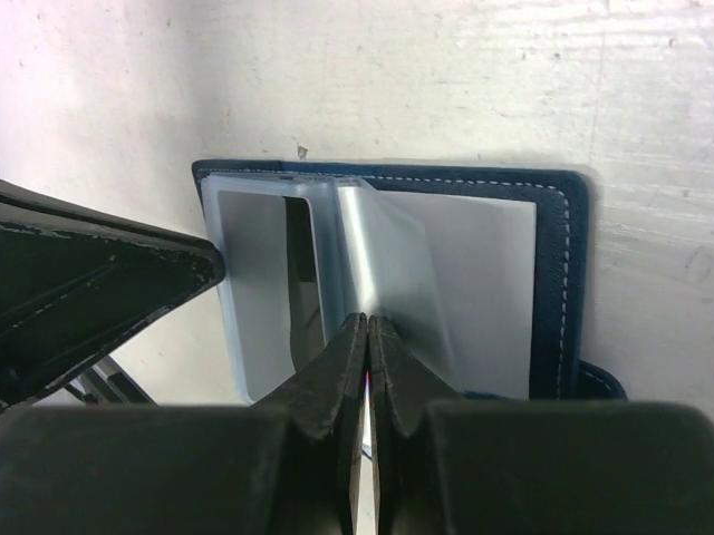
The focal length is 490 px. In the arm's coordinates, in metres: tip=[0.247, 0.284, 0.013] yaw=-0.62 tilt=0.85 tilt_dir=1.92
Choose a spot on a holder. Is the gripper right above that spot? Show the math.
Holder: pixel (559, 279)
Spot straight below the gripper: (381, 317)
Error right in the picture ≈ 0.054 m
Error up in the picture ≈ 0.033 m
Picture right, in the arm's axes = (cos(yaw), sin(yaw)) = (cos(-0.62), sin(-0.62)) = (0.814, -0.581)
Picture up, in the arm's axes = (-sin(yaw), cos(yaw)) = (0.581, 0.814)
Move = error right · picture right + error up · picture up = 0.054 · (0.814, -0.581) + 0.033 · (0.581, 0.814) = (0.063, -0.005) m
Target = tip + move = (0.247, 0.284) + (0.063, -0.005) = (0.310, 0.279) m
Length of the move = √(0.063² + (-0.005)²) = 0.063 m
Lined up (within 0.02 m)? 0.063 ≥ 0.02, so no
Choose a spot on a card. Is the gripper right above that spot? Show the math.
Card: pixel (256, 268)
Spot straight below the gripper: (381, 317)
Error right in the picture ≈ -0.055 m
Error up in the picture ≈ 0.003 m
Picture right, in the arm's axes = (cos(yaw), sin(yaw)) = (cos(-0.62), sin(-0.62)) = (0.814, -0.581)
Picture up, in the arm's axes = (-sin(yaw), cos(yaw)) = (0.581, 0.814)
Move = error right · picture right + error up · picture up = -0.055 · (0.814, -0.581) + 0.003 · (0.581, 0.814) = (-0.043, 0.034) m
Target = tip + move = (0.247, 0.284) + (-0.043, 0.034) = (0.204, 0.318) m
Length of the move = √((-0.043)² + 0.034²) = 0.055 m
Lined up (within 0.02 m)? 0.055 ≥ 0.02, so no
